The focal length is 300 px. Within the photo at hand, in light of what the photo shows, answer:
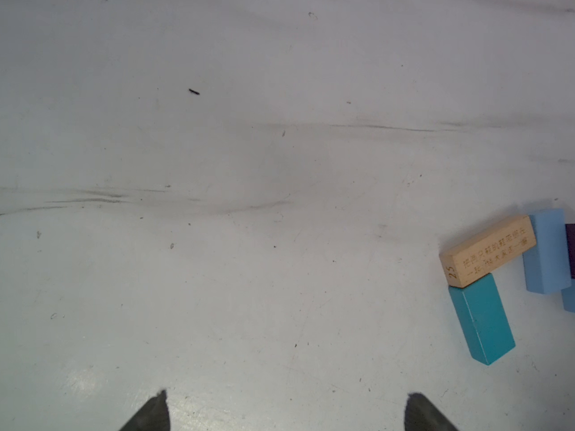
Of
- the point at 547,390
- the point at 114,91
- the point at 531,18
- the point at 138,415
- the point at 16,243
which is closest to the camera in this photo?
the point at 138,415

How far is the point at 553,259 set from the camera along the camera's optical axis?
0.288 metres

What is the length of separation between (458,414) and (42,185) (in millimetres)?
371

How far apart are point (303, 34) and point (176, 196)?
0.156 metres

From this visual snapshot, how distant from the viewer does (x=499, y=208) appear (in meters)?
0.295

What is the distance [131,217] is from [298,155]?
0.128m

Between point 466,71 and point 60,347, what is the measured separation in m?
0.388

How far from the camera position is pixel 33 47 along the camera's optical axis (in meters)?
0.186

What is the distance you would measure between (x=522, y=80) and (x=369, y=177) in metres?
0.202

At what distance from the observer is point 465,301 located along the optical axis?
0.260m

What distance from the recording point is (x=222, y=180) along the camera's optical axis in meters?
0.217

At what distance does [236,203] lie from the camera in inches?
8.64

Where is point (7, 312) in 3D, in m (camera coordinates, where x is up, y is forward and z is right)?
(-0.056, 0.171, -0.171)

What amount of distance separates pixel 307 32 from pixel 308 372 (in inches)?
9.84

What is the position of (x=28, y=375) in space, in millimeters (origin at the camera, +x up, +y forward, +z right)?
(-93, 172, -160)

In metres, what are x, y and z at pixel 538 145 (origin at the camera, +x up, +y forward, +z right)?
(0.064, 0.319, 0.250)

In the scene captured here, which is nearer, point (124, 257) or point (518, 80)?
point (124, 257)

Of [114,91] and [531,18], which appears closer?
[114,91]

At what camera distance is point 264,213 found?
0.225 m

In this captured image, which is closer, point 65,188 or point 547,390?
point 65,188

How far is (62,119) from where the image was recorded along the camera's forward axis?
0.188 m

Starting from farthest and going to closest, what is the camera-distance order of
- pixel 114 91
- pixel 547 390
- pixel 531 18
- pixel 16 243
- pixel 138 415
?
pixel 531 18, pixel 547 390, pixel 114 91, pixel 16 243, pixel 138 415

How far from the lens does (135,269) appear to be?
19.5 cm
